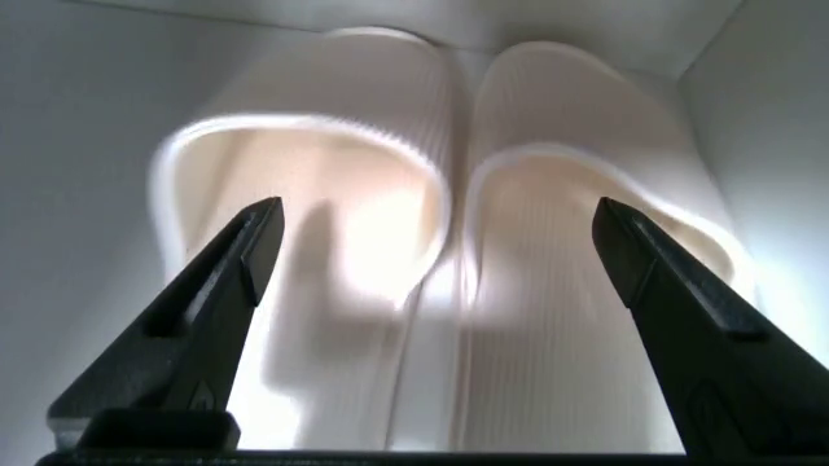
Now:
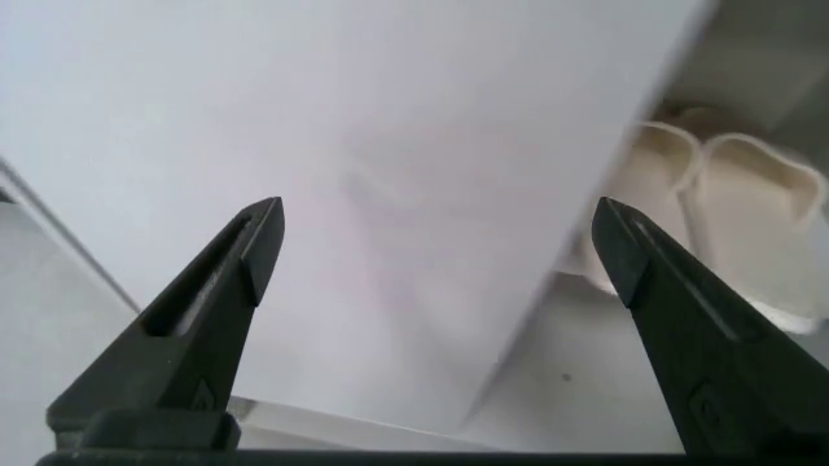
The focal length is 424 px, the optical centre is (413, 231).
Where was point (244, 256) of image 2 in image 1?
on the gripper
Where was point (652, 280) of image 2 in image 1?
on the gripper
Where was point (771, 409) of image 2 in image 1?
on the gripper
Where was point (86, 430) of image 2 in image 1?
on the gripper
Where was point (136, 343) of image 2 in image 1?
on the gripper
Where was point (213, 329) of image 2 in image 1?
on the gripper
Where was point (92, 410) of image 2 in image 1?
on the gripper
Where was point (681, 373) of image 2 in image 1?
on the gripper
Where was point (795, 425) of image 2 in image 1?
on the gripper
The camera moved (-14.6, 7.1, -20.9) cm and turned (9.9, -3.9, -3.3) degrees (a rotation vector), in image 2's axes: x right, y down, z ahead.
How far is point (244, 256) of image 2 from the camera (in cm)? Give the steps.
Same point in image 1: it moves with the camera, so can't triangulate
Estimated depth ≈ 9.6 cm
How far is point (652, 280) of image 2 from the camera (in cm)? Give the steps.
Same point in image 1: it moves with the camera, so can't triangulate
Estimated depth ≈ 9.8 cm
